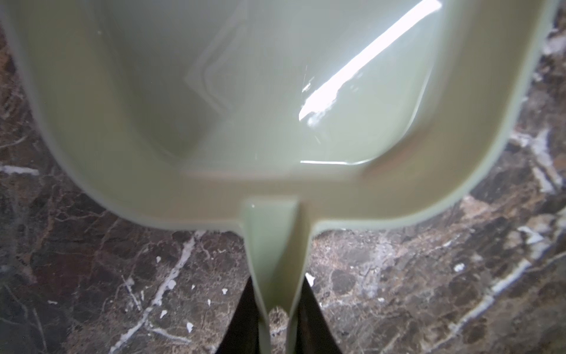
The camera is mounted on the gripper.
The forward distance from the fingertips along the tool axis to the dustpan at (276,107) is 0.048m.
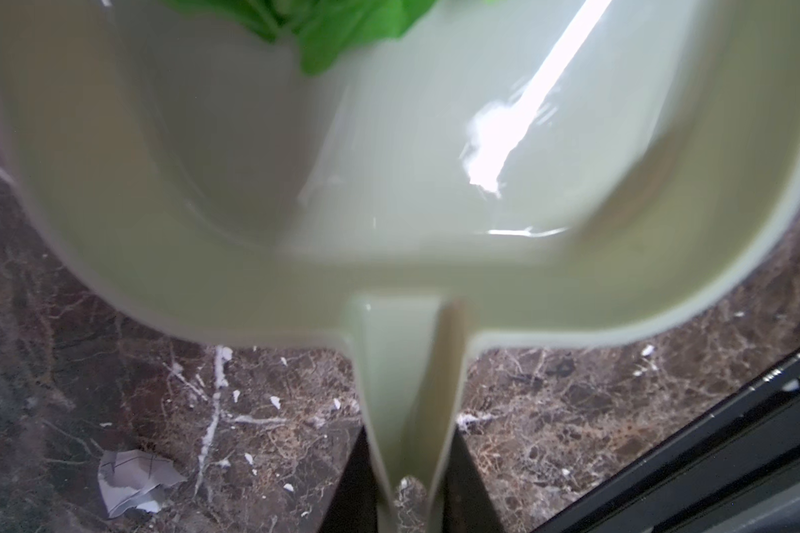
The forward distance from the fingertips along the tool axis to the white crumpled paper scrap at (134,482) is 0.060m.
